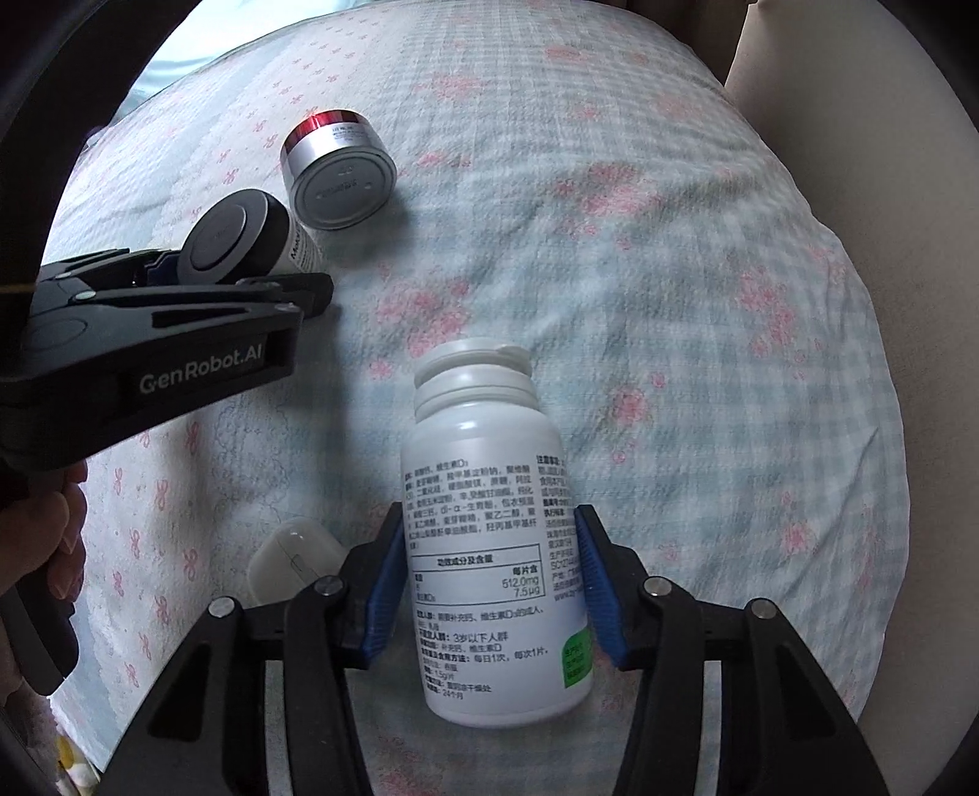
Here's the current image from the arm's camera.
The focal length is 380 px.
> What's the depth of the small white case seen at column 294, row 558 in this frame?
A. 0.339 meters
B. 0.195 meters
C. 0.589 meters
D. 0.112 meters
D.
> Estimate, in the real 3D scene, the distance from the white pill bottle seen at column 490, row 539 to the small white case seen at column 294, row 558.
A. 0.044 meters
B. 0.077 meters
B.
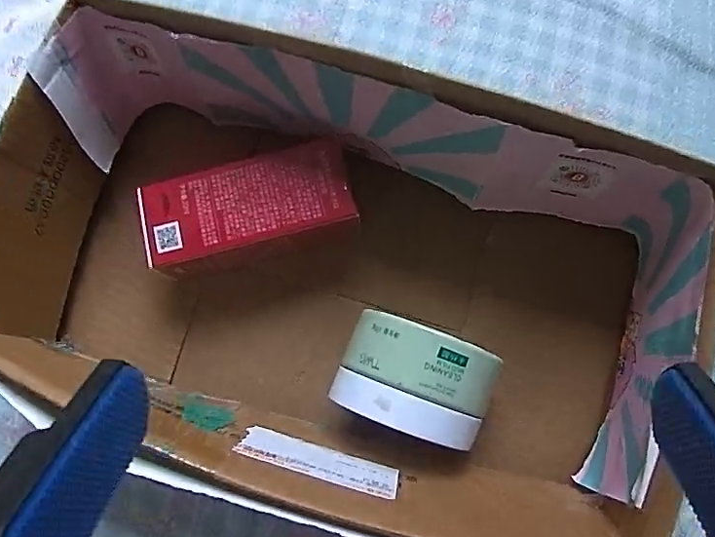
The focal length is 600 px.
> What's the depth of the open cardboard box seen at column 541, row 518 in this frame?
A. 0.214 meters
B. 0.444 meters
A.
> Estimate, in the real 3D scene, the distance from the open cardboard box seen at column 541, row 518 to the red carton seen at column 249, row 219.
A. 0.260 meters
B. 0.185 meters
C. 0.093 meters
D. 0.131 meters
B.
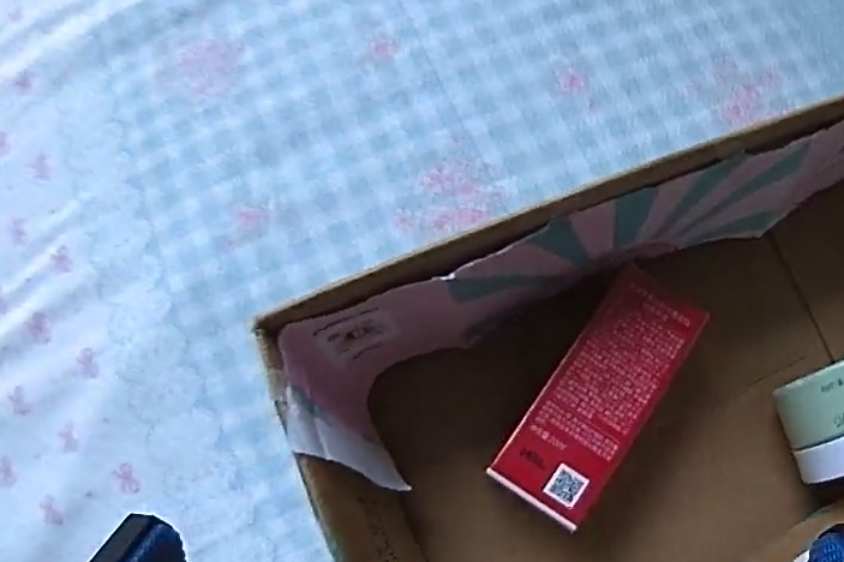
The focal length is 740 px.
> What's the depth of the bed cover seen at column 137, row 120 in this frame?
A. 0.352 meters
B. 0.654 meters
A.
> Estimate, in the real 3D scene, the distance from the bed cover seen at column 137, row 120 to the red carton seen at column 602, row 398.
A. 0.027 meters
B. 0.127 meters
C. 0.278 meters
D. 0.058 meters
C.
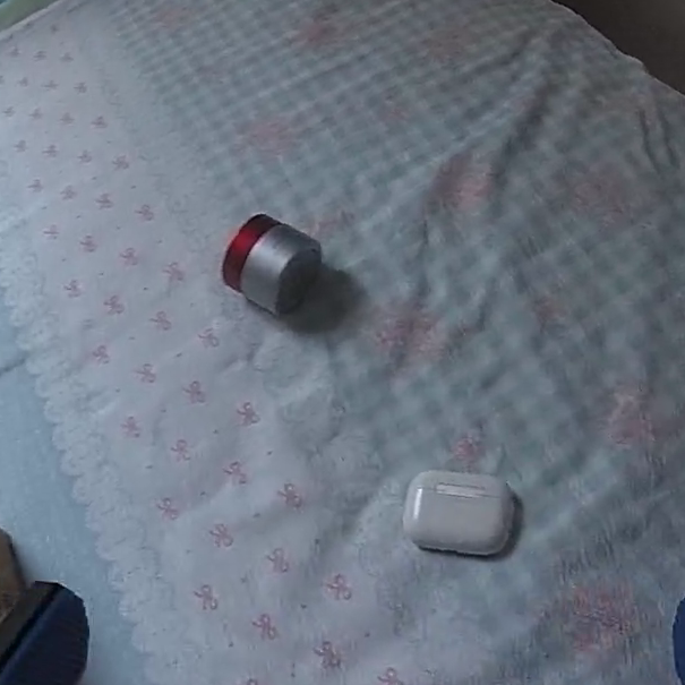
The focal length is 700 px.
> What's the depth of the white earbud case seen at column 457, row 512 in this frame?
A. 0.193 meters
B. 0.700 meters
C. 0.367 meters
C.
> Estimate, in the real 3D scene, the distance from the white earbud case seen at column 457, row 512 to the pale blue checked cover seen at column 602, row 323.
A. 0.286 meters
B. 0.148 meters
B.
